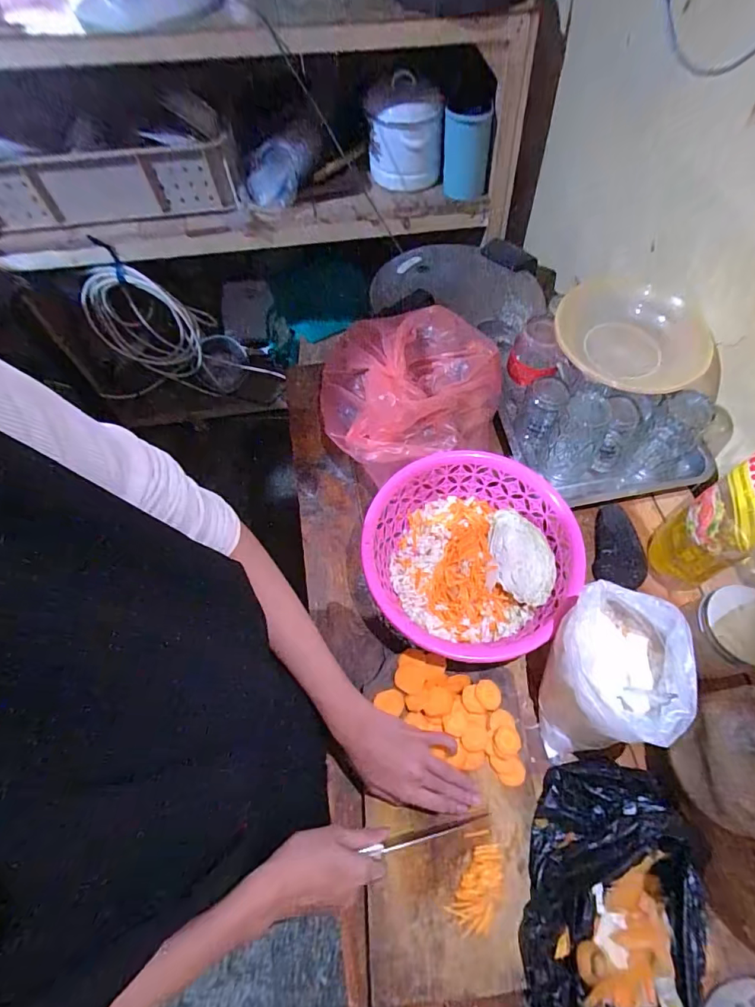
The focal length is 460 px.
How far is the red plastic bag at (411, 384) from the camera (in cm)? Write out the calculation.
Edges: (320, 391), (501, 391)
True size: about 26.6 cm
Size in pixels = 501 - 320 = 181 px
Depth = focal length * true size / size in pixels = 460 * 26.6 / 181 = 67.6 cm
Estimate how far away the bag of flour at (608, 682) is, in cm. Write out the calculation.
Edges: (606, 581), (606, 748)
True size: about 17.2 cm
Size in pixels = 748 - 581 = 167 px
Depth = focal length * true size / size in pixels = 460 * 17.2 / 167 = 47.4 cm
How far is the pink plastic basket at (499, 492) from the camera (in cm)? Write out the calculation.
Edges: (360, 557), (586, 557)
True size: about 28.6 cm
Size in pixels = 586 - 360 = 226 px
Depth = focal length * true size / size in pixels = 460 * 28.6 / 226 = 58.2 cm
